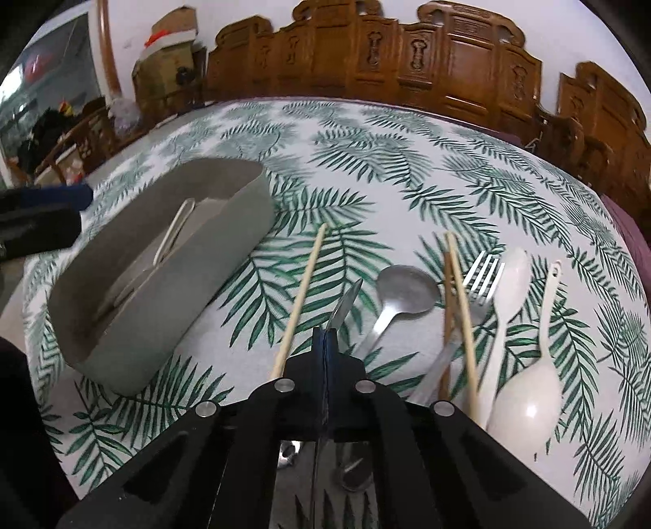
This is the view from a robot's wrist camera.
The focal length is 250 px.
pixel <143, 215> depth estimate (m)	0.197
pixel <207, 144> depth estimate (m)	0.404
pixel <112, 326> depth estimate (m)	0.095
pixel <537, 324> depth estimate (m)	0.139
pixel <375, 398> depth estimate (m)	0.074
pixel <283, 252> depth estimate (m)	0.196
